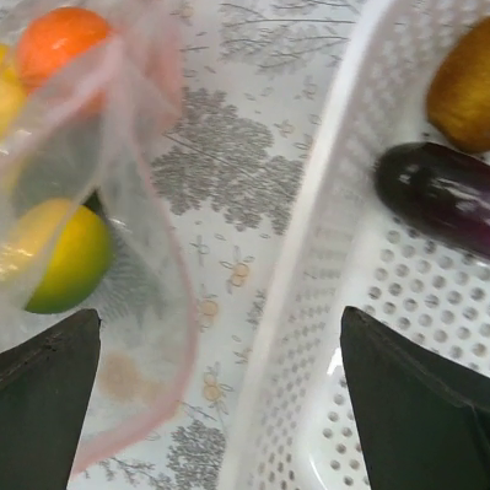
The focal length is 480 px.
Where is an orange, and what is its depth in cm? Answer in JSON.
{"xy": [66, 32], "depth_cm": 28.7}
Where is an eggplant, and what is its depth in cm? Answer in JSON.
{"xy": [451, 195], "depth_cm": 23.5}
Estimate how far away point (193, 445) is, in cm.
35.2
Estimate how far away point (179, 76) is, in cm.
34.5
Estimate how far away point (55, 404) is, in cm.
11.2
